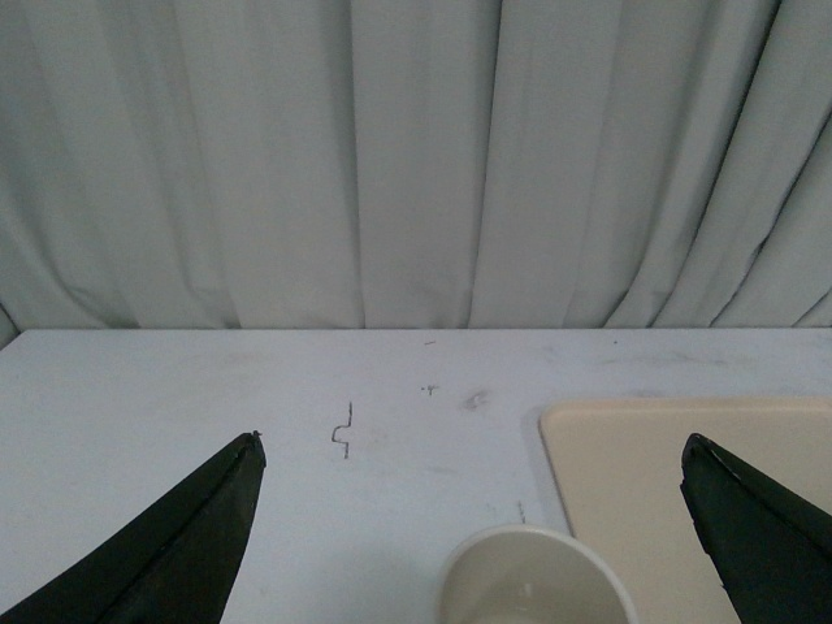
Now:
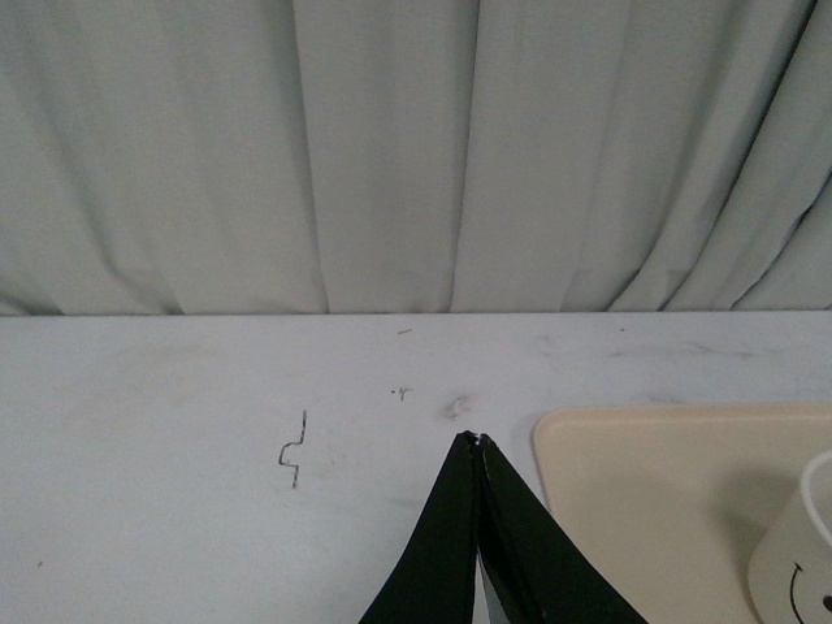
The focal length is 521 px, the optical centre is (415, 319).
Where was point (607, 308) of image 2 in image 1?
[603, 325]
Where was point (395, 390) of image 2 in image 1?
[425, 387]
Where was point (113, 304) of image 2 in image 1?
[184, 319]
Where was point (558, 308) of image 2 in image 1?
[560, 325]
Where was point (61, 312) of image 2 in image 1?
[139, 326]
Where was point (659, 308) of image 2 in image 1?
[647, 325]
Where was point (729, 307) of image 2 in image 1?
[708, 325]
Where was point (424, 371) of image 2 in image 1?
[448, 373]
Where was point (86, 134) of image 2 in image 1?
[183, 179]
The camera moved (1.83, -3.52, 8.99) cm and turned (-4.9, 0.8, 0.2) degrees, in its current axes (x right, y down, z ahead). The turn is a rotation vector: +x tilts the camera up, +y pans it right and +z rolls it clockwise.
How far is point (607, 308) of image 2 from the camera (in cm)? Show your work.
Match in image 1: (603, 325)
Lens distortion: small
Without the rotation = (603, 325) rotated by (4.9, -0.8, -0.2) degrees = (595, 280)
Parallax in y = 280 − 308 = -28 px
Pixels from centre = 280 − 319 = -39 px
Depth = (focal length × move down − pixels from centre × move ahead) / parallax = (521 × (-3.52) − (-39) × 8.99) / (-28) = (-1833.92 − (-350.61)) / (-28) = -1483.31 / (-28) = 53.0 cm
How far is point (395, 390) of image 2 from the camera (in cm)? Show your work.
Match in image 1: (425, 387)
Lens distortion: small
Without the rotation = (425, 387) rotated by (4.9, -0.8, -0.2) degrees = (418, 342)
Parallax in y = 342 − 390 = -48 px
Pixels from centre = 342 − 319 = 23 px
Depth = (focal length × move down − pixels from centre × move ahead) / parallax = (521 × (-3.52) − 23 × 8.99) / (-48) = (-1833.92 − 206.77) / (-48) = -2040.69 / (-48) = 42.5 cm
